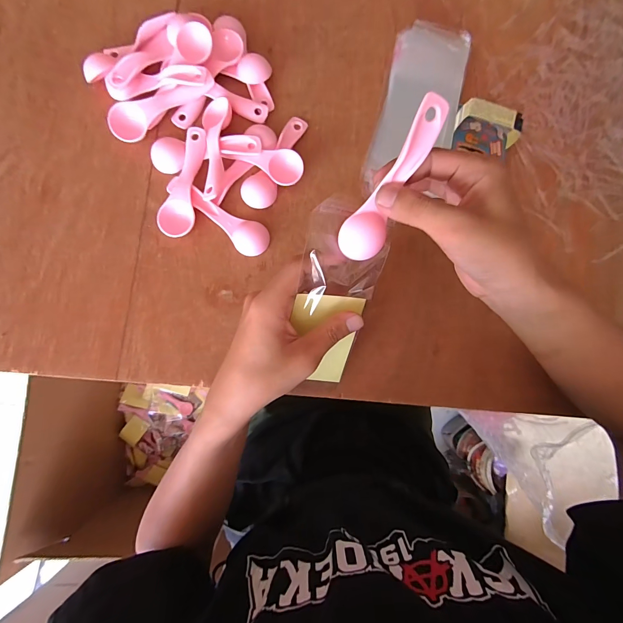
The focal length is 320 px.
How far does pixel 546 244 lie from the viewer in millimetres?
355

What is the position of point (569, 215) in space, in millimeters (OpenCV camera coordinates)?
(300, -111, 356)

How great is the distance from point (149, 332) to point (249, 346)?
0.14m

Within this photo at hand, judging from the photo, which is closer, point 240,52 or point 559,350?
point 559,350

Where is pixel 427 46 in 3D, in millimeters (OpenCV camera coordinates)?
(132, -298, 355)

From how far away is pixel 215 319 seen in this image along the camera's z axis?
325 millimetres

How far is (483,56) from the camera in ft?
1.23

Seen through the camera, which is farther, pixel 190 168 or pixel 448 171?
pixel 190 168

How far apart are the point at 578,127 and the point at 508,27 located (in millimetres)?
154

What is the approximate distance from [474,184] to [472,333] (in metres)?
0.18

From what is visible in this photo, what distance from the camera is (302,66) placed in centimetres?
36.5

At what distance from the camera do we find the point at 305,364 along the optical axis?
9.31 inches

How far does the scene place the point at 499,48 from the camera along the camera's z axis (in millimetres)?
382

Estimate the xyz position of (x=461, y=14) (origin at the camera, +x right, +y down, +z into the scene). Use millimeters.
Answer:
(184, -361, 381)

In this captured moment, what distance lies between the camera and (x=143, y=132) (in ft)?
1.11

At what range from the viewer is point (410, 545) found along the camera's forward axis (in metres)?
0.27

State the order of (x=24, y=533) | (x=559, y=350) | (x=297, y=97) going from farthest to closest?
(x=24, y=533) > (x=297, y=97) > (x=559, y=350)

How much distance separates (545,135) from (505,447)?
0.52m

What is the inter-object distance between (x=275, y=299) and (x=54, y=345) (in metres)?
0.24

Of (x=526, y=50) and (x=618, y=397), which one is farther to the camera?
(x=526, y=50)

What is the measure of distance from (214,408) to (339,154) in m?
0.29

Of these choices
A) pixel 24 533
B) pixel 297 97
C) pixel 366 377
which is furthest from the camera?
pixel 24 533

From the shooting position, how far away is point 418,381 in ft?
1.08
